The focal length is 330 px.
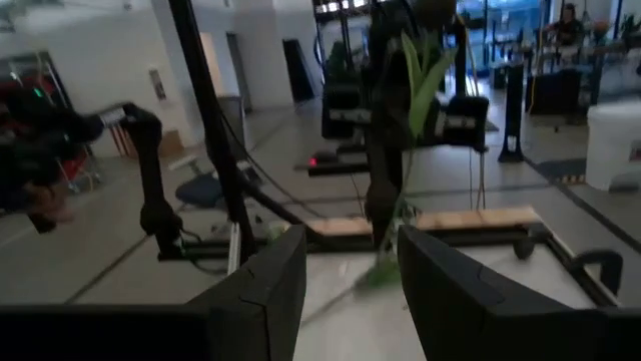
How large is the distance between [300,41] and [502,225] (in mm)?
5453

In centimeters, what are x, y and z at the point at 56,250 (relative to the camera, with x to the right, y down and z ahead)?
(-244.2, 62.0, 293.2)

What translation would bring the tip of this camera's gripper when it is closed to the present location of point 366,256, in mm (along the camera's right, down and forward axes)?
(96, 165, 700)

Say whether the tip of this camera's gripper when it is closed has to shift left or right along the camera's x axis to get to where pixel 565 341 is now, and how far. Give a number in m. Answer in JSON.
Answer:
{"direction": "right", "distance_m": 0.022}

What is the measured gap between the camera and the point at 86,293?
223.8 cm

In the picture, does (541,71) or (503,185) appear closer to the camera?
(503,185)

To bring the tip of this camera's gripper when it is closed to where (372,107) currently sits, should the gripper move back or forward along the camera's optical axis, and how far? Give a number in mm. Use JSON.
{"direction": "forward", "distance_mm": 257}

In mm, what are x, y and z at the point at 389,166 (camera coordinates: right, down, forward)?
(153, -36, 759)

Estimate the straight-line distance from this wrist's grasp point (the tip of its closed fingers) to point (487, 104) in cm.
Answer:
32.5

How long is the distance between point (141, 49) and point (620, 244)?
20.014 ft

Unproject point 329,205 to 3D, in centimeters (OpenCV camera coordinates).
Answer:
(5.0, 20.2, 290.6)

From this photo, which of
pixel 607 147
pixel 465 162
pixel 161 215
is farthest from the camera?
pixel 465 162

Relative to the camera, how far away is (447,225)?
85.7cm

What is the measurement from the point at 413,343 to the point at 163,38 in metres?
5.82

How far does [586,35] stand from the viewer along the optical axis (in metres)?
4.15

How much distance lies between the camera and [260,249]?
0.90 metres

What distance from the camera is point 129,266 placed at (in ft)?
8.18

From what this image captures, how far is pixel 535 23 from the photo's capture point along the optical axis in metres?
4.33

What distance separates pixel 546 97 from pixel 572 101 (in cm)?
30.8

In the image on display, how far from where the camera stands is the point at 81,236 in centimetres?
312.1

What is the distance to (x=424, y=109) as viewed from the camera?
1.065 feet

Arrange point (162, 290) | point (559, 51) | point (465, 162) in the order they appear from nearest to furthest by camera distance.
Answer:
point (162, 290) < point (465, 162) < point (559, 51)

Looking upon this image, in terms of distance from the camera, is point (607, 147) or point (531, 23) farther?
point (531, 23)

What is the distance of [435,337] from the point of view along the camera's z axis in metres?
0.08

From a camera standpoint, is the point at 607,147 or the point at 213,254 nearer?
the point at 213,254

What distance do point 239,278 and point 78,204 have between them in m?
5.04

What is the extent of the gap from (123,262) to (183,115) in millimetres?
3438
